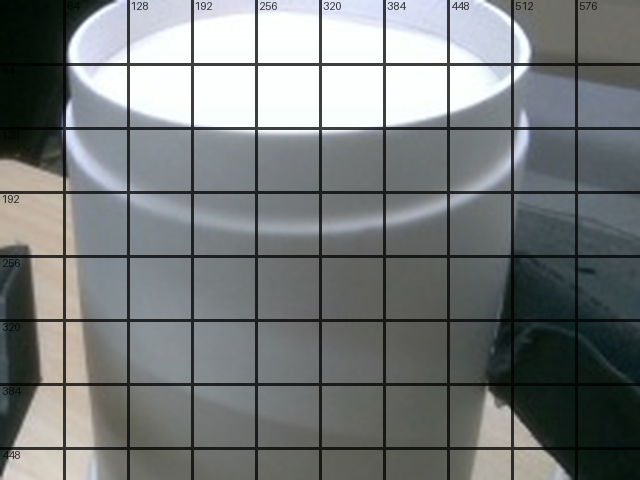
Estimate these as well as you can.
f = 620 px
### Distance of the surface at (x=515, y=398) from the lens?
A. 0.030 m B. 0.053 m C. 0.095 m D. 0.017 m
C

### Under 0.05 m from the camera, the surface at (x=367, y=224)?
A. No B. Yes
A

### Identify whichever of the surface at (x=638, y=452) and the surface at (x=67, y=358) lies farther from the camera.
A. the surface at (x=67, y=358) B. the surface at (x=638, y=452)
A

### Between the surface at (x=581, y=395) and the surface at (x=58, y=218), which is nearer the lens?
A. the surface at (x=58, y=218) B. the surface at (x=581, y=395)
B

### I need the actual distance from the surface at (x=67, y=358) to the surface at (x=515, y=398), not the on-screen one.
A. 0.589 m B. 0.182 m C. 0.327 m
C

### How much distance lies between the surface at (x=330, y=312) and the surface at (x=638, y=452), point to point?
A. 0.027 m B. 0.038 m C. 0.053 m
B

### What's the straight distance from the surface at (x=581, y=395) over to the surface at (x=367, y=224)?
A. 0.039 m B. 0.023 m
A

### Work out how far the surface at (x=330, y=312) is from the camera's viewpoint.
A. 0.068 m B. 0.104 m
A

